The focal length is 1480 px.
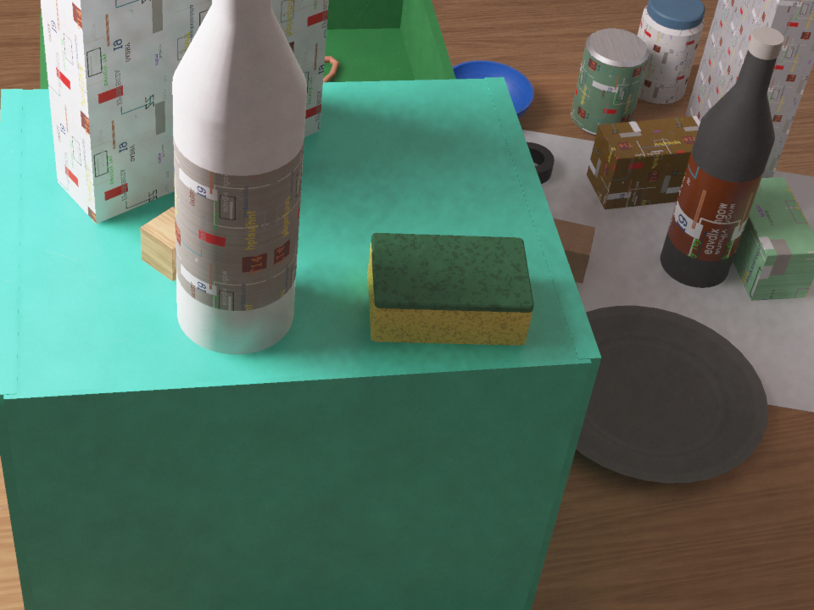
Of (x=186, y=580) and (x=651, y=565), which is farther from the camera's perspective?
(x=651, y=565)

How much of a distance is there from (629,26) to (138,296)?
2.42 m

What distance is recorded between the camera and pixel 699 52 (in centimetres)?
317.9

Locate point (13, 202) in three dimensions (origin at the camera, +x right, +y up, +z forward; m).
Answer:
(-0.272, 0.071, 1.023)

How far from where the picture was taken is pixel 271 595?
110.1 cm

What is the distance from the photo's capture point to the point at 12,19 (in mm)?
3027

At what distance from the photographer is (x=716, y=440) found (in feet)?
4.69

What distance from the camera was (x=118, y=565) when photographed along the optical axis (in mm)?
1042

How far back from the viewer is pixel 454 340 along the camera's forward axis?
3.162ft

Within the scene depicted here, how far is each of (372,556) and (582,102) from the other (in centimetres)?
81.3

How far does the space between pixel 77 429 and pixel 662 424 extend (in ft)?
2.26

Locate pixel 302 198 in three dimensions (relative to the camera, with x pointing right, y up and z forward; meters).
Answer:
(-0.075, 0.076, 1.055)

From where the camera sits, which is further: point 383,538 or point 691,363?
point 691,363

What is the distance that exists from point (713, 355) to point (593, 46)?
412 mm

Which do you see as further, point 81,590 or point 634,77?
point 634,77

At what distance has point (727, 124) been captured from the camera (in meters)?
1.46

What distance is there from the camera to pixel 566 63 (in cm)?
310.3
